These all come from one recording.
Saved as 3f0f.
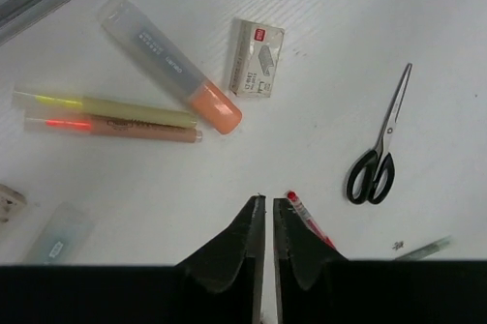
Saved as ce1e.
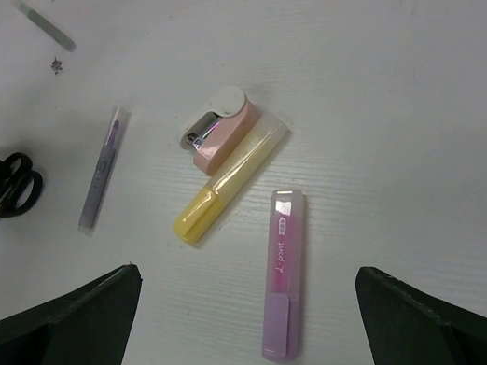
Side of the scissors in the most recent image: left.
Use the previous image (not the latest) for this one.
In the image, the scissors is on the right.
